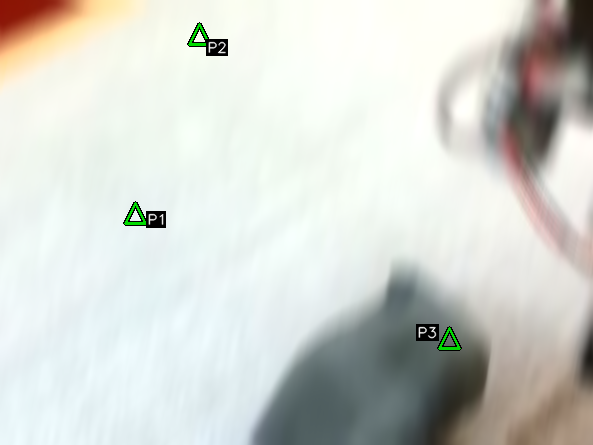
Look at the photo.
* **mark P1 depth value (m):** 0.613
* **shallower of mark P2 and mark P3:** mark P3
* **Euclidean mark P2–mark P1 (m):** 0.181
